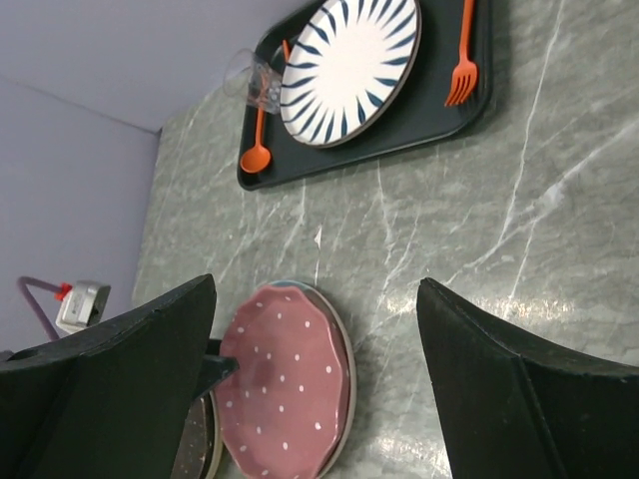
In a y-up frame laid over the photo, is the y component of the offset vector from the orange fork near x=464, y=74 toward the orange spoon near x=256, y=159 positive or negative?
negative
Would the left arm have the shorter reach to the orange fork near x=464, y=74, if arms stood at the photo's left and right edges?
no
If the orange spoon near x=256, y=159 were turned to face away from the orange fork near x=464, y=74, which way would it face in the image, left or right?
left
Suppose a person claims the orange spoon near x=256, y=159 is farther from the lens than the orange fork near x=464, y=74. Is that person right or wrong?
right
